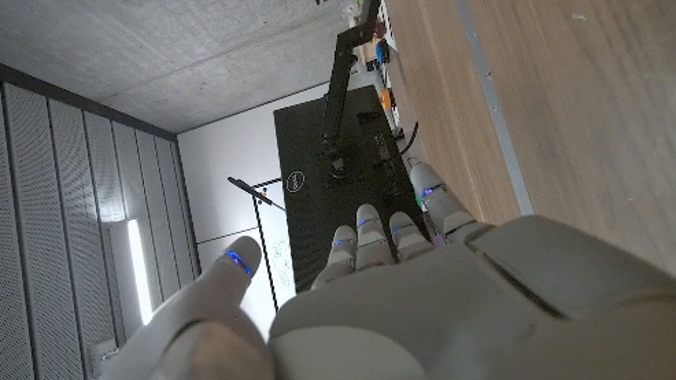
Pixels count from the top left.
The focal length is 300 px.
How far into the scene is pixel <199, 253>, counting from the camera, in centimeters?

Seen from the camera, pixel <199, 253> lies at a depth of 226.8 centimeters.

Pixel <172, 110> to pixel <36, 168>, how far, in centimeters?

A string stretched from pixel <172, 110> to pixel <36, 168> would measure 90.1 centimeters.

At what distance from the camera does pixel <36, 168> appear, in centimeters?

From the viewpoint of this photo, pixel <36, 168> is 125.3 centimeters away.

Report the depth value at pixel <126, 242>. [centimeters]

Pixel <126, 242> lies at roughly 155.2 centimeters from the camera.

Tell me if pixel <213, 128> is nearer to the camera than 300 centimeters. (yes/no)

Yes

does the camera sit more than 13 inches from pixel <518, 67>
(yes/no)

No

